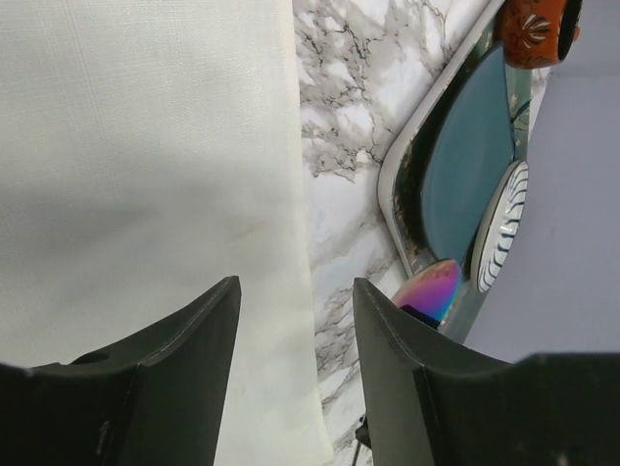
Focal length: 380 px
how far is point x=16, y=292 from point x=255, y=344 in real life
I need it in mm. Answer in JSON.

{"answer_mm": 138}

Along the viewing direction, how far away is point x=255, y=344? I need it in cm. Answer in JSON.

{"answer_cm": 24.3}

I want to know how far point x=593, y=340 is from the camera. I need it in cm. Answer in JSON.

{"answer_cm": 60.0}

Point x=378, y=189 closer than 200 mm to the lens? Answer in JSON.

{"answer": false}

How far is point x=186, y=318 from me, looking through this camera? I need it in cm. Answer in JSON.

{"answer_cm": 10.0}

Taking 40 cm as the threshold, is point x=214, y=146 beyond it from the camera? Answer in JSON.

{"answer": false}

